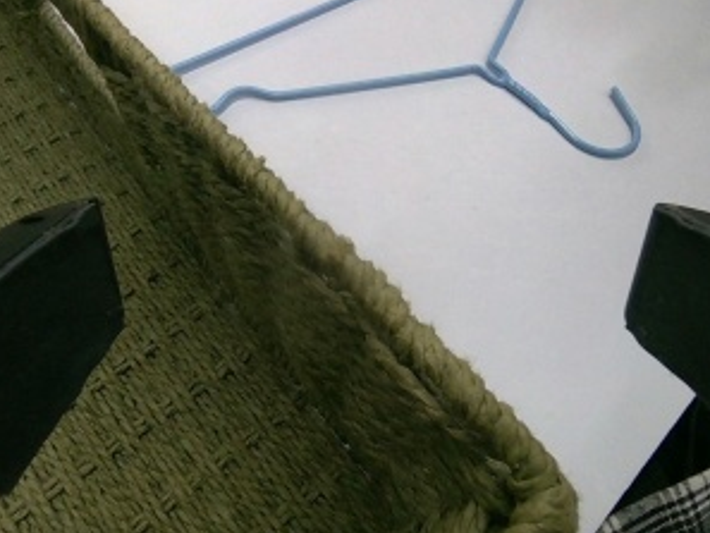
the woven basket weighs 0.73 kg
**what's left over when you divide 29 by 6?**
5

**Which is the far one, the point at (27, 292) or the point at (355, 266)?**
point at (355, 266)

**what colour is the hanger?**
light blue

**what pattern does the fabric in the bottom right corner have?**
plaid

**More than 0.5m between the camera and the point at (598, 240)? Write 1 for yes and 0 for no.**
0

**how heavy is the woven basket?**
the woven basket weighs 0.73 kg.

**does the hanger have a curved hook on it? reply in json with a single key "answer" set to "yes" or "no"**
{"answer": "yes"}

